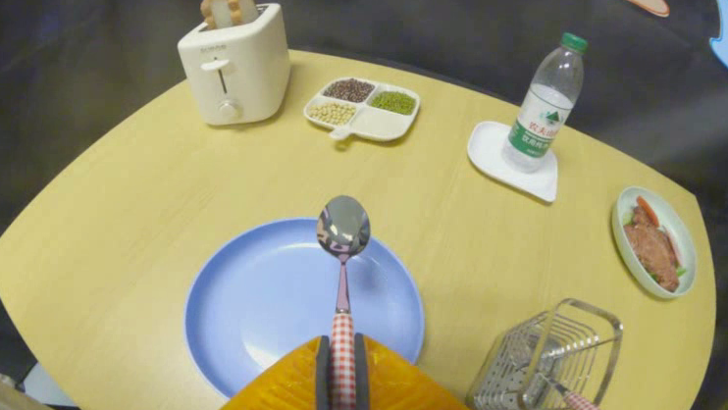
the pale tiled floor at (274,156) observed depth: Not in frame
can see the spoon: Yes
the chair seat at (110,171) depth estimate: No chair seat in this image
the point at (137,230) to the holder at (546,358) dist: 48.1 centimetres
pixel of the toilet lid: No toilet lid in this image
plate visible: Yes
